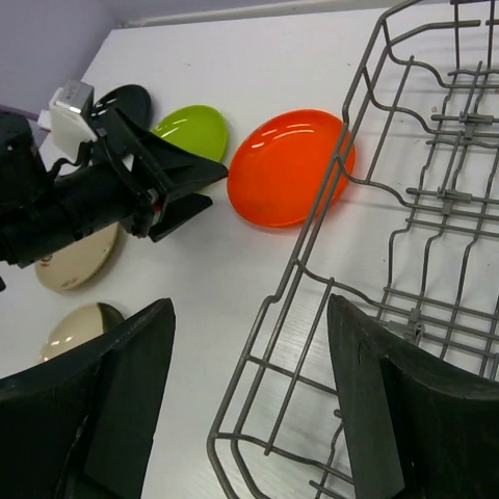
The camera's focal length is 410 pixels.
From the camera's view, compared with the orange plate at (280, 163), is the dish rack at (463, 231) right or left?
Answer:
right
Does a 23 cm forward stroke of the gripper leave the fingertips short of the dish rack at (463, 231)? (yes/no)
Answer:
no
